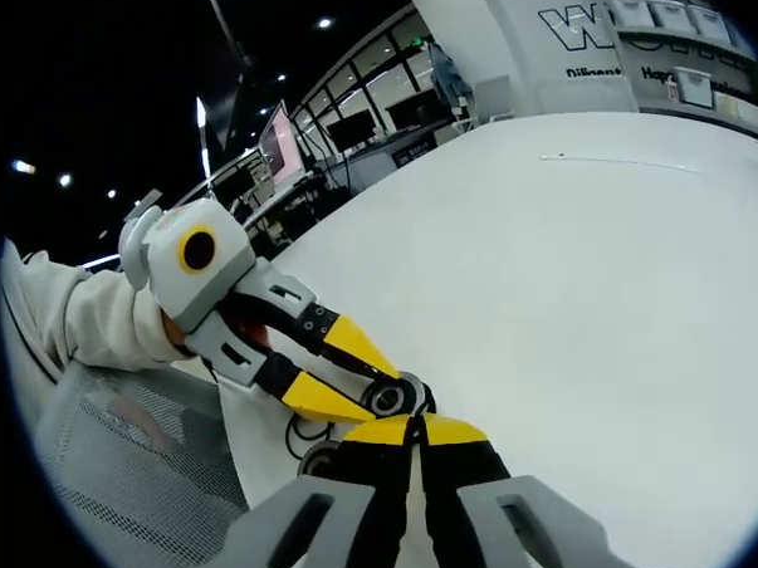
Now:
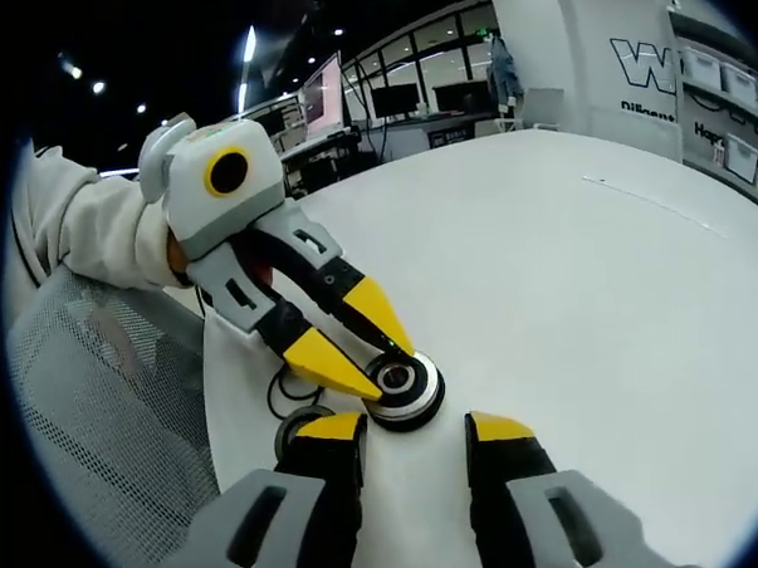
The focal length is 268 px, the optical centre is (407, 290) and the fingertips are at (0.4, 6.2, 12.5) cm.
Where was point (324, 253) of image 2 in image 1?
[300, 301]
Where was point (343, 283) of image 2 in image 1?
[321, 326]
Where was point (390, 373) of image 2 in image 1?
[382, 397]
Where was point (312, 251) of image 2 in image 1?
[289, 303]
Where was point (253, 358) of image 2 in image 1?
[267, 411]
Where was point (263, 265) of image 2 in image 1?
[252, 324]
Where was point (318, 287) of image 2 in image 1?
[301, 334]
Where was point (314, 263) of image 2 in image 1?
[293, 313]
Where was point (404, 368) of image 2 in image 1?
[393, 390]
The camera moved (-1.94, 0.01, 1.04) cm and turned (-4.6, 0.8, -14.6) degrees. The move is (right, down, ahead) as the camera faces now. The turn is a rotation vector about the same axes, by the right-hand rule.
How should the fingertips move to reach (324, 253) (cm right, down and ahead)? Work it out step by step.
Match in image 1: (300, 301)
Lens distortion: too large to triangulate
Depth ≈ 14.4 cm
Right of the camera ≈ -4.6 cm
Down from the camera ≈ -2.1 cm
Offset = (right, down, depth) - fingertips = (-4.6, -2.1, 14.4) - (0.4, 6.2, 12.5) = (-5.0, -8.3, 1.9) cm
Would the fingertips close on that exact spot? no
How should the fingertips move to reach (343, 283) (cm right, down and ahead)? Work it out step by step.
Match in image 1: (321, 326)
Lens distortion: too large to triangulate
Depth ≈ 13.8 cm
Right of the camera = (x - centre x) · depth / focal length = (343 - 407) · 13.8 / 268 = -3.3 cm
Down from the camera = (y - centre y) · depth / focal length = (283 - 290) · 13.8 / 268 = -0.4 cm
Offset = (right, down, depth) - fingertips = (-3.3, -0.4, 13.8) - (0.4, 6.2, 12.5) = (-3.7, -6.6, 1.3) cm
Would the fingertips close on that exact spot? no
